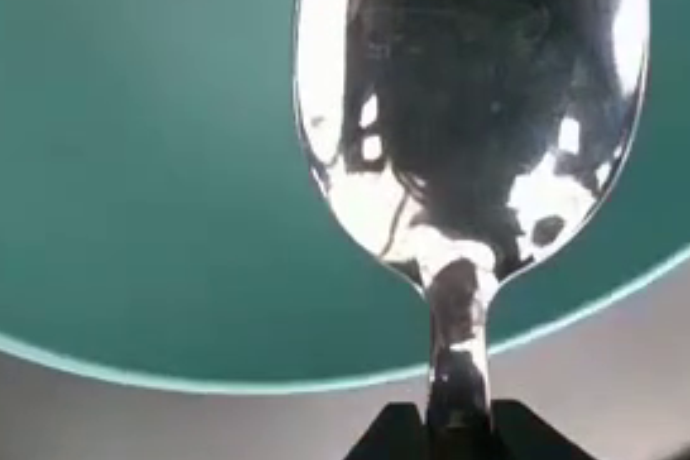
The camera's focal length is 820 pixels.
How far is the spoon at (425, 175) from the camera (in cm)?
9.7
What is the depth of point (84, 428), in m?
0.29
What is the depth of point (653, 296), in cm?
31.8
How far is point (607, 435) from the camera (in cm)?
42.3
